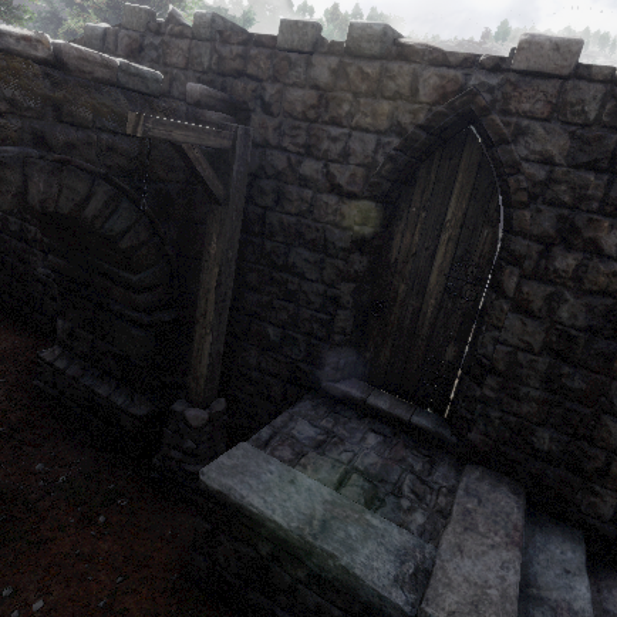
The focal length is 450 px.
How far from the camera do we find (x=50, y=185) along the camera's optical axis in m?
4.79

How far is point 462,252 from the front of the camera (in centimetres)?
553

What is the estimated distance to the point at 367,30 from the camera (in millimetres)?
5044

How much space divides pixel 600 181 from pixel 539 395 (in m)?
2.48

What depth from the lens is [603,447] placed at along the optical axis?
16.0 ft

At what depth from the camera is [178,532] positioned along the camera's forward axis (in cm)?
589

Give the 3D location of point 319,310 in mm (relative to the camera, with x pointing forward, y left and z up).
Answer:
(6463, -175, -15)

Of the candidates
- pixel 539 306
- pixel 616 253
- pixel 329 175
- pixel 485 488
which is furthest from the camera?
pixel 329 175

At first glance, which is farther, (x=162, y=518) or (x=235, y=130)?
(x=162, y=518)

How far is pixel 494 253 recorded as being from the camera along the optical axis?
210 inches

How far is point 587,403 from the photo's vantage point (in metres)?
4.87

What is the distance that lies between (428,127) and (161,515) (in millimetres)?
5779

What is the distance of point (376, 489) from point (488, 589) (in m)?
1.44

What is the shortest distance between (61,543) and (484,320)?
214 inches

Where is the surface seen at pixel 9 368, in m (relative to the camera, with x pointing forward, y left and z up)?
(8.44, 5.08, -1.00)

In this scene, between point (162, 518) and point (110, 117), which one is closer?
point (110, 117)

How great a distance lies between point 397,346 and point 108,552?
4165 mm

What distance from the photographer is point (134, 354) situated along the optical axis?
660cm

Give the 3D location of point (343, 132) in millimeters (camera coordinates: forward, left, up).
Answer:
(5611, -453, 2225)

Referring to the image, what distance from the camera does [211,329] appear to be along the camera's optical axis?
19.1ft

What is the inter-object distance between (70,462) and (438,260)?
560 cm

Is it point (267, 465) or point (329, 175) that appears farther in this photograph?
point (329, 175)

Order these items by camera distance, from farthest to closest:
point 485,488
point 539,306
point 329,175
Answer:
point 329,175 > point 485,488 > point 539,306
